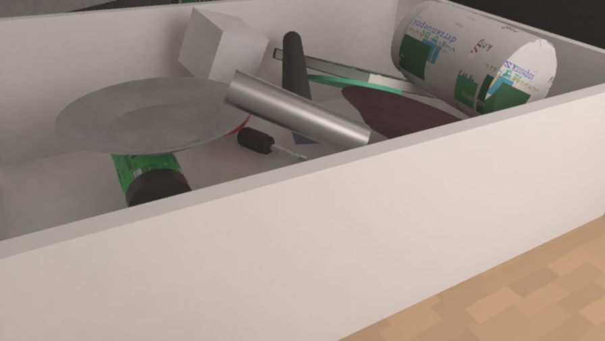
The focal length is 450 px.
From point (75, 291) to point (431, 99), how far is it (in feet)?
1.937

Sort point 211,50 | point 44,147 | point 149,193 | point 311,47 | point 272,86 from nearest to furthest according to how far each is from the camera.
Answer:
point 272,86, point 149,193, point 211,50, point 44,147, point 311,47

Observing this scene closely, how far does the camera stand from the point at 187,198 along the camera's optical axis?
0.751 ft

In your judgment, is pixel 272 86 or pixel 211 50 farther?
pixel 211 50

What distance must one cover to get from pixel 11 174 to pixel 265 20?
367 mm

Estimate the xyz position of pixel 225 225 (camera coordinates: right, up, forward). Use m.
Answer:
(-0.041, -0.029, 0.241)

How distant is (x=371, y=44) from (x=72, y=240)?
60.9cm

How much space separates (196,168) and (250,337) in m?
0.293

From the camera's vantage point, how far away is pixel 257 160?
575 millimetres

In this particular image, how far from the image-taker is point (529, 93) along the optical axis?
414 millimetres

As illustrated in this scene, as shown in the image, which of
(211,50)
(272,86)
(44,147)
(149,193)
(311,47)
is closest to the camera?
(272,86)

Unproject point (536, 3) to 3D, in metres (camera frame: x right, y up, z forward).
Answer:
(0.474, 0.337, 0.914)

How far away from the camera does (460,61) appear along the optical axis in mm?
411

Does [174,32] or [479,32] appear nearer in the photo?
[479,32]

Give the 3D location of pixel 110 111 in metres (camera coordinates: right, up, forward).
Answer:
(-0.176, 0.053, 0.413)

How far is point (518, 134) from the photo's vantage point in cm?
34.0

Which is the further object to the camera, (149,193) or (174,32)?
(174,32)

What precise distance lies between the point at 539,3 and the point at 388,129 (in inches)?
26.36

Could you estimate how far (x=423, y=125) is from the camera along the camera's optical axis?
1.307ft

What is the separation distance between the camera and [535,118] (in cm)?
33.9

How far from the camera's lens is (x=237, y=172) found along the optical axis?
0.551 meters

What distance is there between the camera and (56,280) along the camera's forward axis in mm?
207

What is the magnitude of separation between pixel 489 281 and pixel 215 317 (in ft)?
0.892
